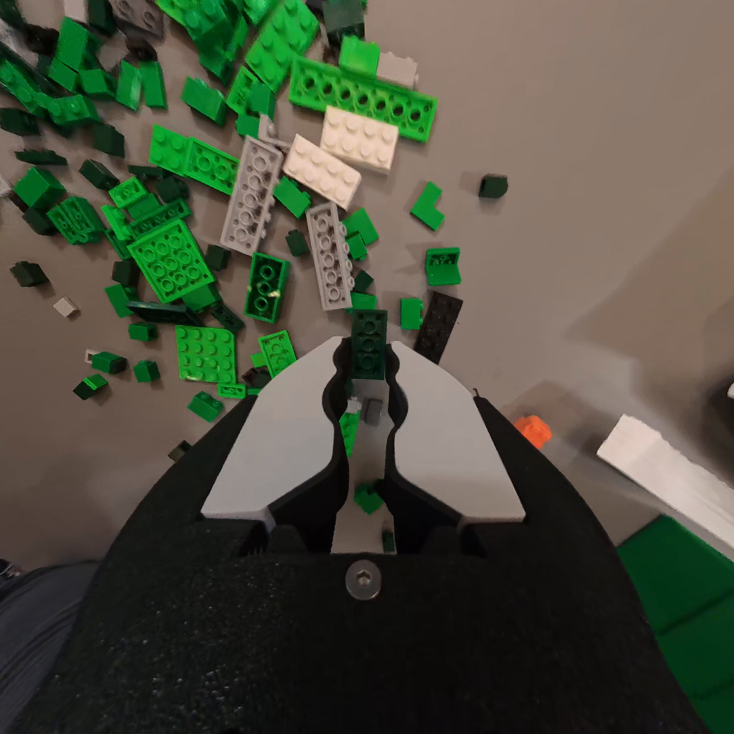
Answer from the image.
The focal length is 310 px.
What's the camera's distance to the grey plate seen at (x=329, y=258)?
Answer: 6.2 inches
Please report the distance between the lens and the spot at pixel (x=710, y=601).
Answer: 6.4 inches
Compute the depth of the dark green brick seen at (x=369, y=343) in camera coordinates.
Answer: 5.8 inches
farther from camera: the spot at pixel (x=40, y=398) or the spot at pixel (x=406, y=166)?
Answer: the spot at pixel (x=40, y=398)
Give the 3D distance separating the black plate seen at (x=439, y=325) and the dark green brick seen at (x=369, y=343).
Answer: 1.8 inches
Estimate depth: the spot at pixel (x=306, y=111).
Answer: 5.6 inches
